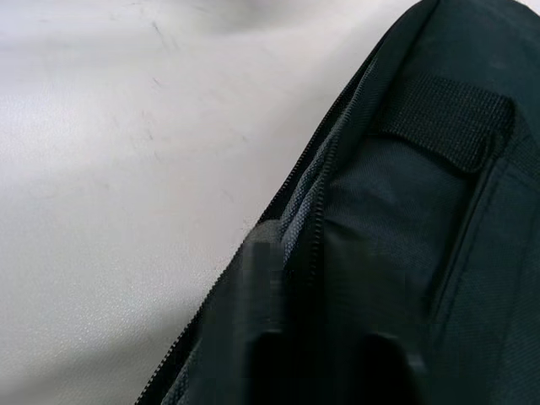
How much farther from the viewer is the point at (267, 51) than the point at (31, 275)? Answer: approx. 7.3cm
how far is it the point at (178, 290) to the point at (267, 51) Answer: approx. 13.6cm
Let me know the depth of the point at (144, 126). Answer: approx. 14.6cm
camera to the point at (178, 290) distance pls Answer: approx. 11.7cm
camera to the point at (237, 215) distance pls Answer: approx. 13.5cm
